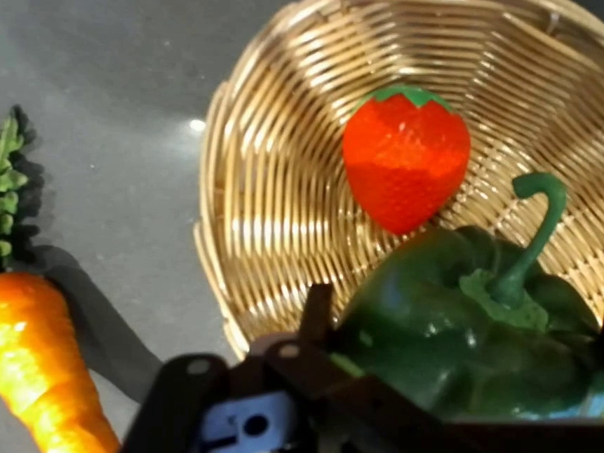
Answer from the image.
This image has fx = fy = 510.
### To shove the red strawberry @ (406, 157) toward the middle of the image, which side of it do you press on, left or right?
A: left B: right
B

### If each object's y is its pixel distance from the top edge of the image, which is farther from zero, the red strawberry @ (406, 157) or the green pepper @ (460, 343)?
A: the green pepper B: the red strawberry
A

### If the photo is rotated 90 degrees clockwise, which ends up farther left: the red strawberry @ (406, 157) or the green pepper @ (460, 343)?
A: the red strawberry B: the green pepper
B

